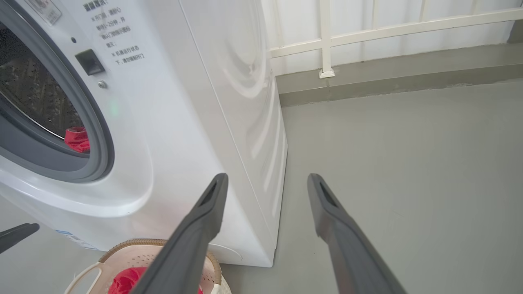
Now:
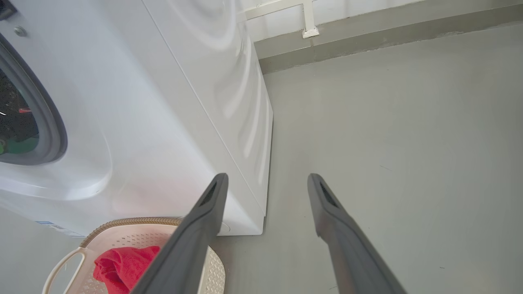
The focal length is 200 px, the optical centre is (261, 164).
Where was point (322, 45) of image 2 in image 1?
[337, 86]
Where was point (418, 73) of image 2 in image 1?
[428, 120]
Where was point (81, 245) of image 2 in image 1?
[100, 260]
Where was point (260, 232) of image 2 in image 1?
[270, 264]
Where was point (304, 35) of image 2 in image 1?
[320, 75]
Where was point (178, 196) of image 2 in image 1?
hidden
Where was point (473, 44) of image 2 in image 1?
[482, 96]
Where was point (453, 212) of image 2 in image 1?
[461, 262]
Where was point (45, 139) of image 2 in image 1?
[94, 162]
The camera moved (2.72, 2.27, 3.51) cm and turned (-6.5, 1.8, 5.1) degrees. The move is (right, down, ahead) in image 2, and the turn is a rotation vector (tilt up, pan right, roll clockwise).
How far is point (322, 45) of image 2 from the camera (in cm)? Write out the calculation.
Match in image 1: (337, 86)
Lens distortion: small
Corrected for the turn = (337, 86) rotated by (6.5, -1.8, -5.1) degrees = (325, 53)
Parallax in y = 53 - 45 = 8 px, too small to triangulate
Estimated depth: about 89.6 cm
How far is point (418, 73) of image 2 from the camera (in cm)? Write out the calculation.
Match in image 1: (428, 120)
Lens distortion: small
Corrected for the turn = (428, 120) rotated by (6.5, -1.8, -5.1) degrees = (418, 82)
Parallax in y = 82 - 73 = 9 px, too small to triangulate
Estimated depth: about 69.5 cm
